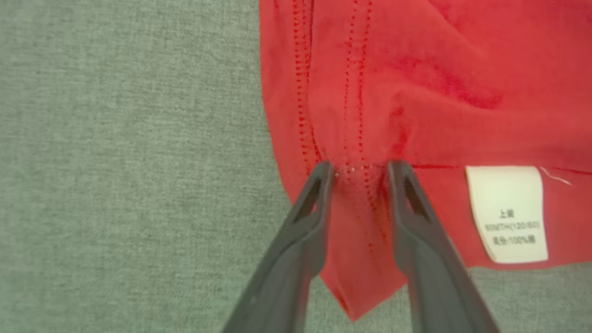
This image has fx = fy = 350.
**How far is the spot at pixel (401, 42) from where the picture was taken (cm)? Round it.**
Close to 12 cm.

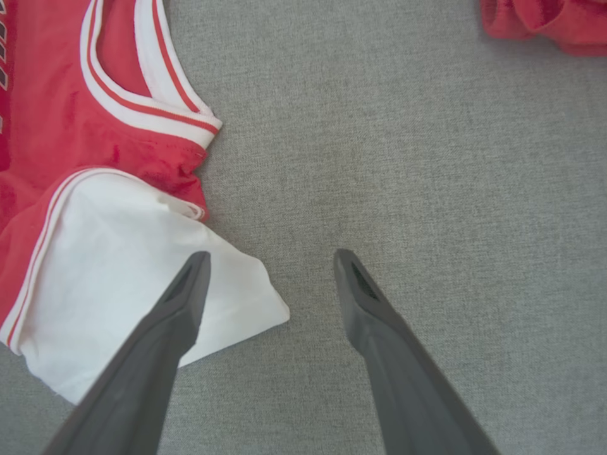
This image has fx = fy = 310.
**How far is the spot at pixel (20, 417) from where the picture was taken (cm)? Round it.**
Close to 16 cm.

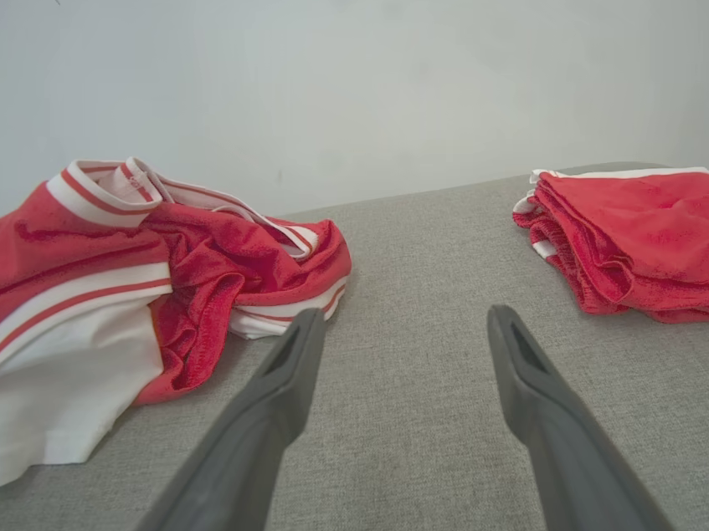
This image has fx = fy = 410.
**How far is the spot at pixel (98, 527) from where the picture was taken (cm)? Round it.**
Close to 19 cm.

